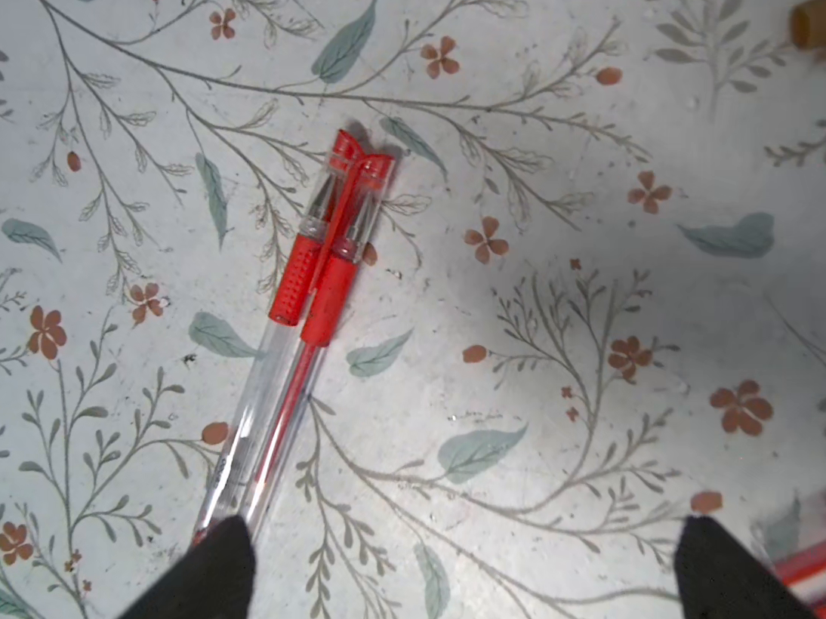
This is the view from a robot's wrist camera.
Please say distance from gripper finger tip until the red grip at (293, 290).
A) 2in
B) 4in
Answer:
B) 4in
